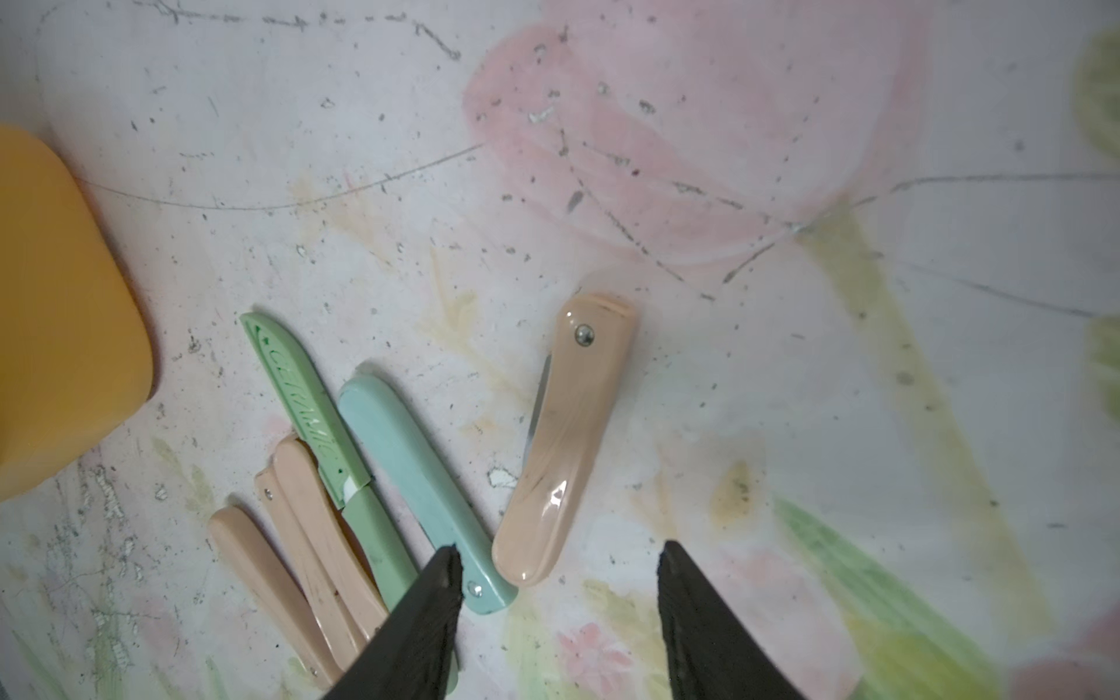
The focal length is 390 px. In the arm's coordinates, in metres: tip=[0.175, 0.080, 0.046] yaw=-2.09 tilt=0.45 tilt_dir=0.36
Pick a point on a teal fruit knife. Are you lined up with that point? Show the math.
Teal fruit knife: at (375, 414)
Where the gripper would land: (596, 488)
Error right in the image ≈ -0.081 m
Error up in the image ≈ 0.017 m
Image right, in the arm's axes = (cos(yaw), sin(yaw)) = (cos(-2.09), sin(-2.09)) = (-0.496, -0.868)
Image up, in the arm's axes = (-sin(yaw), cos(yaw)) = (0.868, -0.496)
Move = error right × image right + error up × image up = -0.081 × (-0.496, -0.868) + 0.017 × (0.868, -0.496) = (0.055, 0.062) m
New position = tip + move = (0.175, 0.080) + (0.055, 0.062) = (0.230, 0.142) m
Length of the move = √(0.055² + 0.062²) = 0.083 m
Lined up (within 0.02 m)? 0.083 ≥ 0.02, so no
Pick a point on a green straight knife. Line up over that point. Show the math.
Green straight knife: at (289, 368)
Where the gripper would land: (596, 488)
Error right in the image ≈ -0.128 m
Error up in the image ≈ 0.028 m
Image right, in the arm's axes = (cos(yaw), sin(yaw)) = (cos(-2.09), sin(-2.09)) = (-0.496, -0.868)
Image up, in the arm's axes = (-sin(yaw), cos(yaw)) = (0.868, -0.496)
Move = error right × image right + error up × image up = -0.128 × (-0.496, -0.868) + 0.028 × (0.868, -0.496) = (0.088, 0.097) m
New position = tip + move = (0.175, 0.080) + (0.088, 0.097) = (0.263, 0.177) m
Length of the move = √(0.088² + 0.097²) = 0.131 m
Lined up before the move (within 0.02 m)? 0.131 ≥ 0.02, so no
